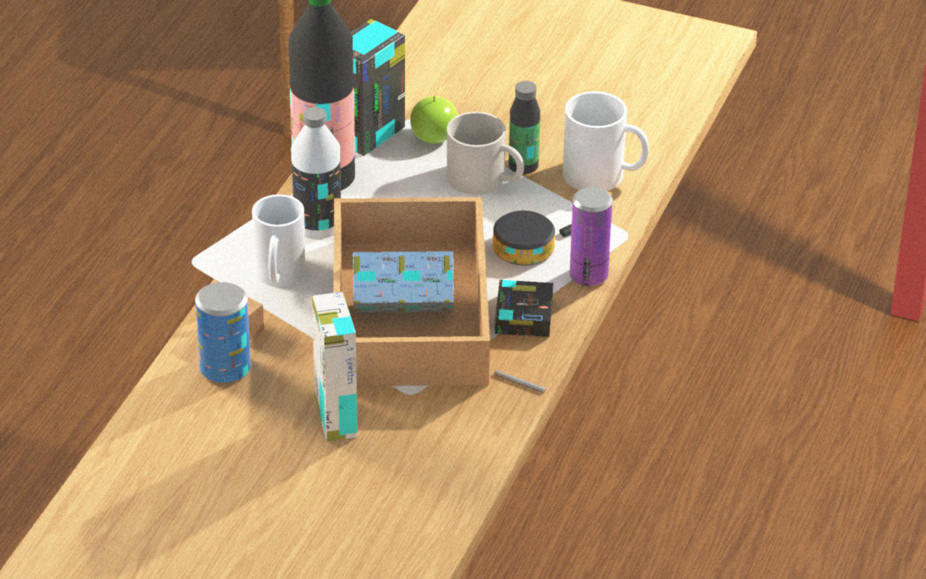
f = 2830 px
approx. length of the box at <403, 281> - 0.13 m
sensor-to-box at <403, 281> distance - 3.69 m
width of the mug at <478, 153> - 0.10 m
the box at <403, 281> grasp width - 0.08 m
